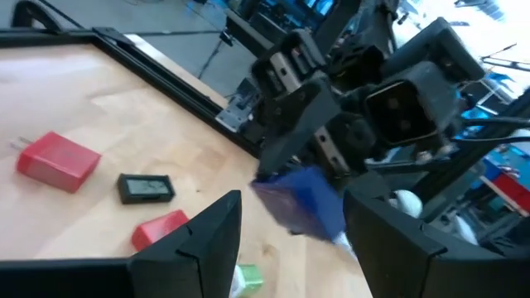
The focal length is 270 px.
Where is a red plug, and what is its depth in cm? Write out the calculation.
Location: (55, 161)
Edge pixels: (47, 183), (67, 140)
Size in the image = sqrt((67 - 47)^2 + (183 - 140)^2) = 47 px
Physical size: about 4.9 cm
Depth = focal length * physical size / size in the image = 270 * 4.9 / 47 = 28.1 cm
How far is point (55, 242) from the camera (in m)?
0.23
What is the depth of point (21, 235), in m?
0.22
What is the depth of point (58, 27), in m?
0.44
